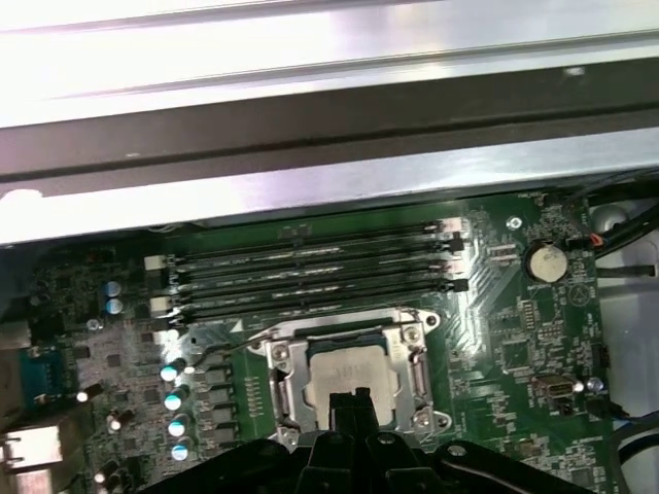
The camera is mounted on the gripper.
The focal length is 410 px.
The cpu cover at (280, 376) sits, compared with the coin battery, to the left in the photo.
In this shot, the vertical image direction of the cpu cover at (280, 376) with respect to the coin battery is down.
